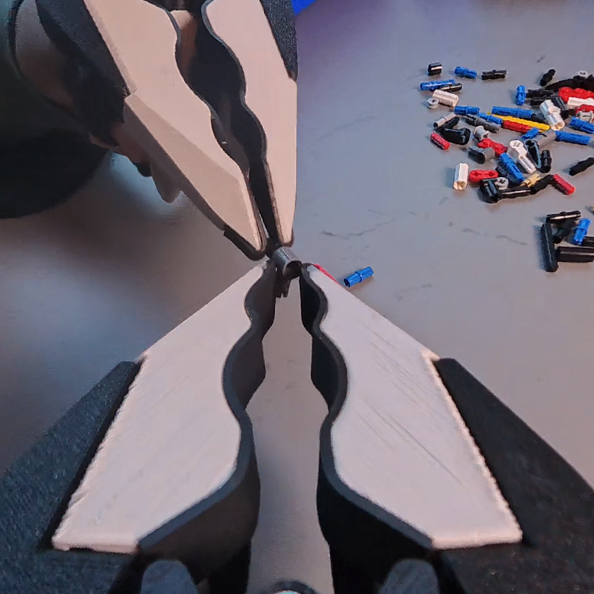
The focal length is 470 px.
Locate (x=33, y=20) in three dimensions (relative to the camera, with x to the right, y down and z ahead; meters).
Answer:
(-0.124, -0.128, 0.226)

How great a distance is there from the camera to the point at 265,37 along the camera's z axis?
0.592ft

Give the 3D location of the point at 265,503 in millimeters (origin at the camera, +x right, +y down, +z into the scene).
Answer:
(-12, 78, 174)

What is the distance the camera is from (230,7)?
0.589ft

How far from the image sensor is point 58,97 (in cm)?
24.6

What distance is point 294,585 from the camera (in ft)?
0.497

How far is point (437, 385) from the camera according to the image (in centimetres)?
8.9

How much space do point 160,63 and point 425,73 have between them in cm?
26.0

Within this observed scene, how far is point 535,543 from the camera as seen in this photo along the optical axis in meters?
0.063

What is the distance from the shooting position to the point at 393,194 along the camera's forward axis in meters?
0.279

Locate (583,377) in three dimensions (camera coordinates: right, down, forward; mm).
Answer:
(119, 34, 196)

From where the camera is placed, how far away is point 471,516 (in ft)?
0.215

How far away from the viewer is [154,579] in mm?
57
